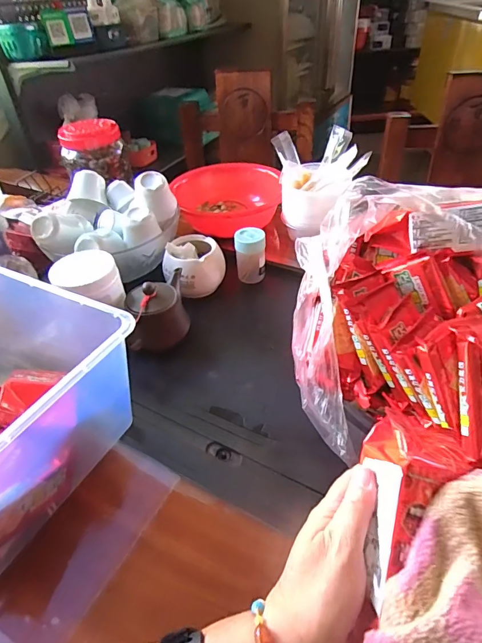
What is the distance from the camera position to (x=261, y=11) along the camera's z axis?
81.23 inches

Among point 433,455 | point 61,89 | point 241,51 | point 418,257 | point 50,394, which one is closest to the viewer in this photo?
point 433,455

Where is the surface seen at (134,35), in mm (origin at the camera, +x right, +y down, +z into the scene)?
(-401, -1077, 1547)

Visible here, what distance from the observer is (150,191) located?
2.155 ft

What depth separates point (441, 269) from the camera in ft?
1.305

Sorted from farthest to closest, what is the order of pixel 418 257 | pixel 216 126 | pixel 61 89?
pixel 61 89
pixel 216 126
pixel 418 257

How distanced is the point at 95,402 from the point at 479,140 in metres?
1.178

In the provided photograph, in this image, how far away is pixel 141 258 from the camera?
2.106 feet

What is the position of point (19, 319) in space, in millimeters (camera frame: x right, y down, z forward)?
(-301, -3, 559)

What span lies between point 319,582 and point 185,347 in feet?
1.238

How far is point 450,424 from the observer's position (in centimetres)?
34.4

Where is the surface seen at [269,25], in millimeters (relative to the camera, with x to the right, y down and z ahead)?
(146, -1499, 2083)

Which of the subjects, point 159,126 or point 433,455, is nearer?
point 433,455

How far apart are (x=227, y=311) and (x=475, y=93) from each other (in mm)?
913

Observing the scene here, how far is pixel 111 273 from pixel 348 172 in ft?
1.348

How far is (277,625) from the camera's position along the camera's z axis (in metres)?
0.246

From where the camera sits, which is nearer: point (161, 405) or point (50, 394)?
point (50, 394)

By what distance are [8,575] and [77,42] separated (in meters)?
1.546

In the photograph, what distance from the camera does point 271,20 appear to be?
81.28 inches

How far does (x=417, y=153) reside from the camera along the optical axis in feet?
4.306

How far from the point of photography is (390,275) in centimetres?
41.6

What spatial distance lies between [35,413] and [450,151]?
1191 mm

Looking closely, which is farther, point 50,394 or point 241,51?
point 241,51
